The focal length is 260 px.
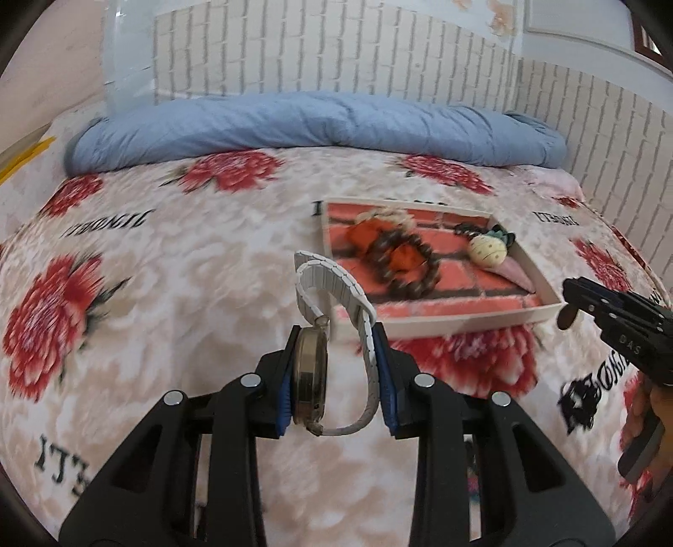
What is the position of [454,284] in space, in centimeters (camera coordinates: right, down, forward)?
(15.5, 2.2, 31.8)

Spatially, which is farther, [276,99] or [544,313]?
[276,99]

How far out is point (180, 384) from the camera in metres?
0.184

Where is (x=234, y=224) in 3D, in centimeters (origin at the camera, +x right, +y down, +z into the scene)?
(-15.5, -6.7, 37.3)

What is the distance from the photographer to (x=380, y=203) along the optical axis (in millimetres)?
405

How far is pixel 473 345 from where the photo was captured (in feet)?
0.827

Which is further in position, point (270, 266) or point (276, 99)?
point (276, 99)

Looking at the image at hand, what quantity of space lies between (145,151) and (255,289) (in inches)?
25.78

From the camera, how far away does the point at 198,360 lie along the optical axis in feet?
0.676

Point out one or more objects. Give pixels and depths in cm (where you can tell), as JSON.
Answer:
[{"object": "tray", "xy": [463, 322], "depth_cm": 24.1}, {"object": "white link band", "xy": [332, 286]}, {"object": "wristwatch", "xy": [311, 379], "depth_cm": 8.2}]

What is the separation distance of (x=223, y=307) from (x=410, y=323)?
189 mm

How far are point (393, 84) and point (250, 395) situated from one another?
126.1 cm

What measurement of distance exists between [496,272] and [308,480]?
35.4cm

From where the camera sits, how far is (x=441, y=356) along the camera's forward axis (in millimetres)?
241

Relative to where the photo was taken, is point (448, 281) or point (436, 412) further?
point (448, 281)

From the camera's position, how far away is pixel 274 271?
30.8 centimetres

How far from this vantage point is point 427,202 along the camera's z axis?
497 mm

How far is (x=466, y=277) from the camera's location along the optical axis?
0.331m
